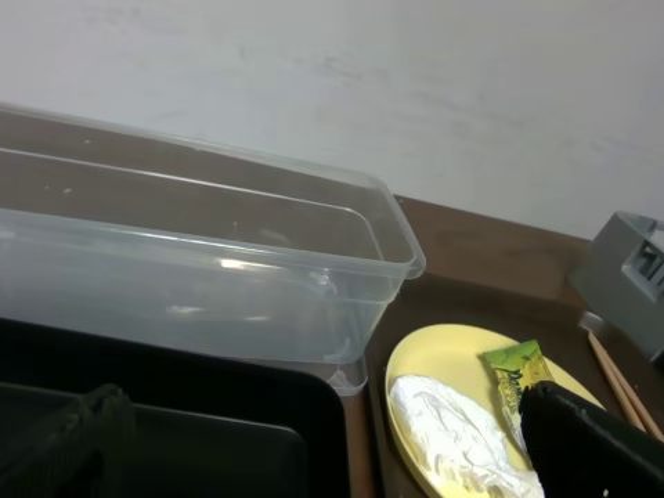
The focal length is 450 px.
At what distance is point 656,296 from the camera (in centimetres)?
45.8

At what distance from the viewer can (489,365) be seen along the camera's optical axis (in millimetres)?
369

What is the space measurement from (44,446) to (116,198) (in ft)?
1.019

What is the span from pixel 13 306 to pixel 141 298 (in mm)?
72

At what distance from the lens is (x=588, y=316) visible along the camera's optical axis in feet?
1.561

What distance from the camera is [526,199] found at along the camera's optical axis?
668 millimetres

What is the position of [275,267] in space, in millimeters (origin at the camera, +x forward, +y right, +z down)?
(251, -31, 10)

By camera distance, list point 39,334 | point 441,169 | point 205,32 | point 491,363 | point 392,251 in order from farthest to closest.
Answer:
point 441,169 > point 205,32 > point 491,363 > point 392,251 > point 39,334

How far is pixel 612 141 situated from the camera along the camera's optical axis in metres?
0.634

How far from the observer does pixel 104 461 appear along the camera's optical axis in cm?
8.3

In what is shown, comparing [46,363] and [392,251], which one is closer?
[46,363]

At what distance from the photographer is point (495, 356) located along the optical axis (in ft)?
1.221

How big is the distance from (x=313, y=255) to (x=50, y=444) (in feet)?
0.618

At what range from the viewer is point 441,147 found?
2.008 feet

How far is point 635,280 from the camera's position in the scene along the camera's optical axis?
0.484m

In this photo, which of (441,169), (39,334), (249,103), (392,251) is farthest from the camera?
(441,169)

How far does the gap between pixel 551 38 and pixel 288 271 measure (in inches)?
19.61

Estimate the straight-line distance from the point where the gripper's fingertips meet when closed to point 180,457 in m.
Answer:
0.182

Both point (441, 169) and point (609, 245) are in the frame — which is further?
point (441, 169)

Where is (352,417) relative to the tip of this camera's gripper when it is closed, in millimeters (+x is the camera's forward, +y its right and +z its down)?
(202, 16, 78)

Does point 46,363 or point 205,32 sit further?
point 205,32

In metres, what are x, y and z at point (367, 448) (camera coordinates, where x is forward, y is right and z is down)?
(0.281, 0.022, 0.125)

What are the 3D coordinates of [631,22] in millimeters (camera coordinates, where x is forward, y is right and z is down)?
(553, 368, -278)

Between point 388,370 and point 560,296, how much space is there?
12.39 inches

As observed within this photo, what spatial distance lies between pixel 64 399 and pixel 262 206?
194mm

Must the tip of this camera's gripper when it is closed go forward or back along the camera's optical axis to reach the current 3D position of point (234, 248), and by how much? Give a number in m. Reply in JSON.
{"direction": "forward", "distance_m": 0.145}

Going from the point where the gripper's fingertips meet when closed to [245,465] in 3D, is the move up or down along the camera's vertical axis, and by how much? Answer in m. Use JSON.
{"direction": "down", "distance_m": 0.086}
